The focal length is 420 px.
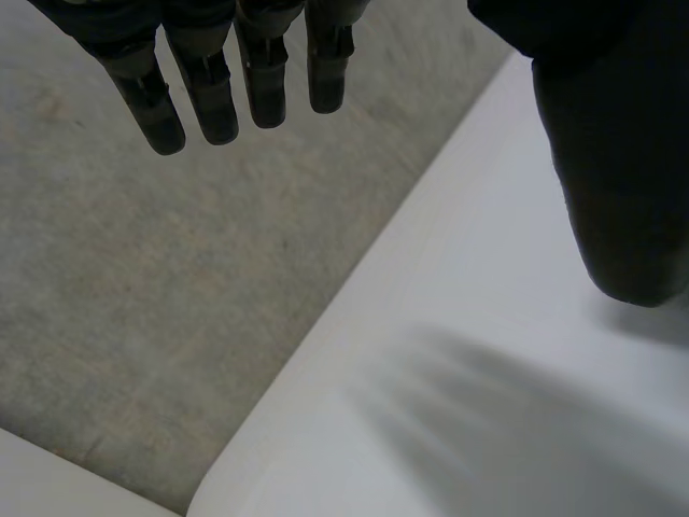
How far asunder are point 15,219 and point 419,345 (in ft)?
1.516

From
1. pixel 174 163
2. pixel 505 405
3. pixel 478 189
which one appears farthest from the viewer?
pixel 174 163

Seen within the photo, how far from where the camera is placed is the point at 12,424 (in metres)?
0.479

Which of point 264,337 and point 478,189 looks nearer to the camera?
point 478,189

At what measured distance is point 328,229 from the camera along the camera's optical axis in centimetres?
59.2

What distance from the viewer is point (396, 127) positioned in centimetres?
61.7

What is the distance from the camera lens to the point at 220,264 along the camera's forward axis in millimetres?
546

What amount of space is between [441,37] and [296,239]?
1.239ft

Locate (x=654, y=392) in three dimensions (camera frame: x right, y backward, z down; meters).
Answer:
(0.132, -0.180, 0.056)

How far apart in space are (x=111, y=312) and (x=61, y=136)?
0.694 ft

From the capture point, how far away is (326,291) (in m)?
0.596

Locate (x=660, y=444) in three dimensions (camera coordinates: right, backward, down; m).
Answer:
(0.125, -0.167, 0.073)

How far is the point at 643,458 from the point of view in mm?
168

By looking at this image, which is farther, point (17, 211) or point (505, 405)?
point (17, 211)

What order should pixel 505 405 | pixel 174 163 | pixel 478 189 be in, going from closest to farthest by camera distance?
1. pixel 505 405
2. pixel 478 189
3. pixel 174 163

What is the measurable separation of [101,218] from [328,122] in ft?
1.026

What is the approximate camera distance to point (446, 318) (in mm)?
337

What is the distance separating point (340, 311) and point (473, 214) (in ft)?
0.690

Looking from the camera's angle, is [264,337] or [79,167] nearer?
[79,167]

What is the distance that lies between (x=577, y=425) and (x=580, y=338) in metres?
0.049

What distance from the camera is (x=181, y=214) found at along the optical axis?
20.74 inches

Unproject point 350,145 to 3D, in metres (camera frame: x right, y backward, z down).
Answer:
(0.007, -0.595, -0.164)

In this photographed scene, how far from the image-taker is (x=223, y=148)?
1.767ft
